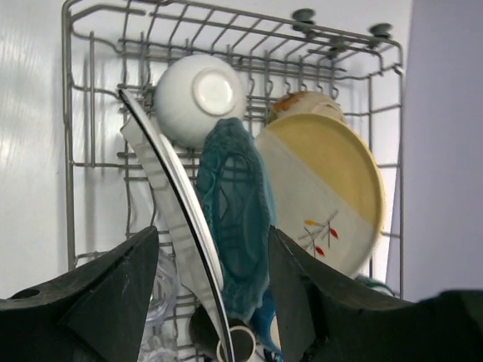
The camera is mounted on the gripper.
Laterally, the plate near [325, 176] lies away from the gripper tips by 115 mm right.
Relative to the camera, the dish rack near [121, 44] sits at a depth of 408 mm.
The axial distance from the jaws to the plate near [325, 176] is 164 mm.
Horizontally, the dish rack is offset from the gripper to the left.
